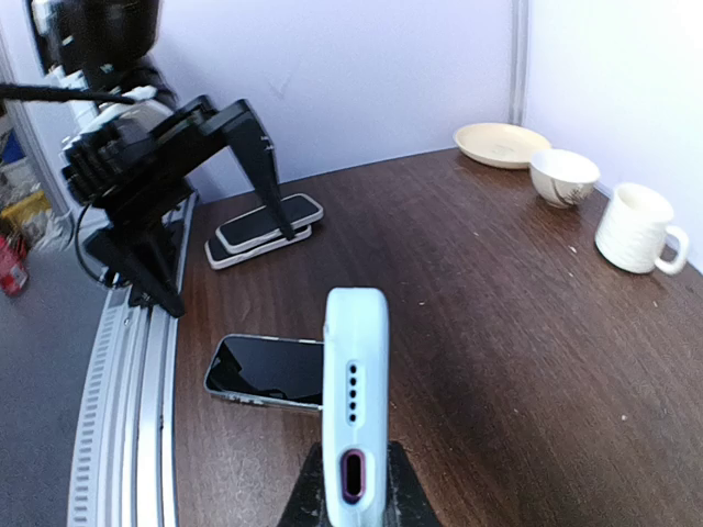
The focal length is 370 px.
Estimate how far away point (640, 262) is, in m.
0.39
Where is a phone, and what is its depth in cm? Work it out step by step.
Position in the image: (355, 383)
Opposite edges: (323, 407), (387, 408)
Size in pixels = sqrt((387 - 323)^2 + (408 - 407)^2) = 64 px
Physical size ≈ 1.1 cm
Depth = focal length * physical size / size in pixels = 370 * 1.1 / 64 = 6.4 cm
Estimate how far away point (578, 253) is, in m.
0.45
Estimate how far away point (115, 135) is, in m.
0.12
